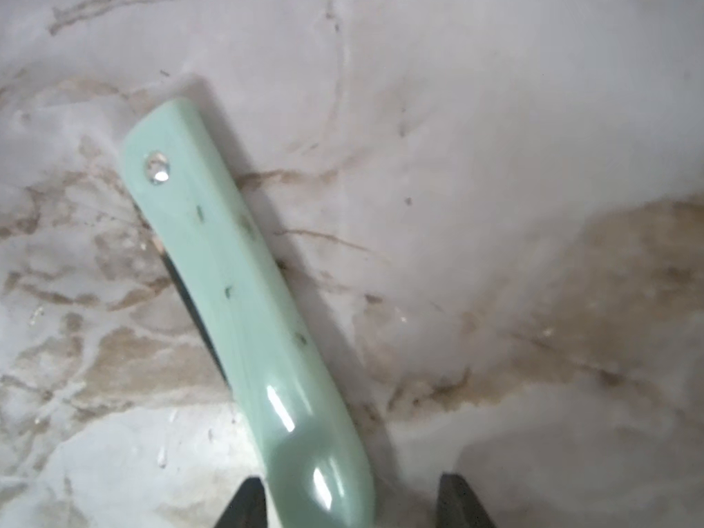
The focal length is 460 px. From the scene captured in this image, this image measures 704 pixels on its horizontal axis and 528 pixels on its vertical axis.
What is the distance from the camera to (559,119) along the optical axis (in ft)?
0.28

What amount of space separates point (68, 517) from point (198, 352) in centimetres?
6.3

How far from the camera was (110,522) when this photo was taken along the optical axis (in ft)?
0.42

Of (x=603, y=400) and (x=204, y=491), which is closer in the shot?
(x=603, y=400)

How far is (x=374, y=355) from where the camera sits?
0.10 metres

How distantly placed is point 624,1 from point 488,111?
0.03 m

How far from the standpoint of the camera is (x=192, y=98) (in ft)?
0.35

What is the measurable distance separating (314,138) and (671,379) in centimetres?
8.0

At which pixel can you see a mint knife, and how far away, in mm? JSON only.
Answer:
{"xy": [244, 314], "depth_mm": 98}

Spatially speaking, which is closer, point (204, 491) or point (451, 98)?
point (451, 98)

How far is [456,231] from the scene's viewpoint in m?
0.09

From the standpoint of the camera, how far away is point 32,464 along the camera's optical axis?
13.3 centimetres

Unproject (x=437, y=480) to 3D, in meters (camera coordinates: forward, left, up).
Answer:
(0.100, -0.018, -0.042)

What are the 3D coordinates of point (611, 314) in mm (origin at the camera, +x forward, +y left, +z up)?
(86, -48, -9)

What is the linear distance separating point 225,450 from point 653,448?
9.0 cm

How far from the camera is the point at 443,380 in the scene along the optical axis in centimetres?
9.7

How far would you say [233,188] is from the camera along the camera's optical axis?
10.1cm
